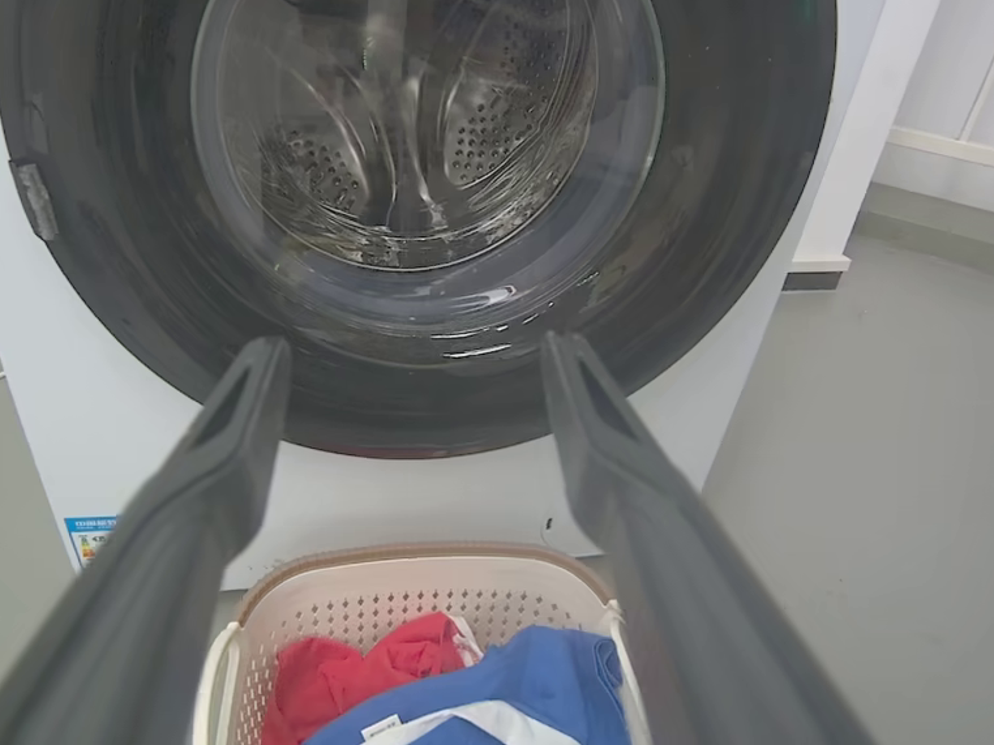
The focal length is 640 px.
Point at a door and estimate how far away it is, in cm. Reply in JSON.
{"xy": [737, 118], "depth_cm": 40.2}
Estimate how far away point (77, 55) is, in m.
0.341
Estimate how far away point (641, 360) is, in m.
0.478
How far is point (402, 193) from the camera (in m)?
0.481
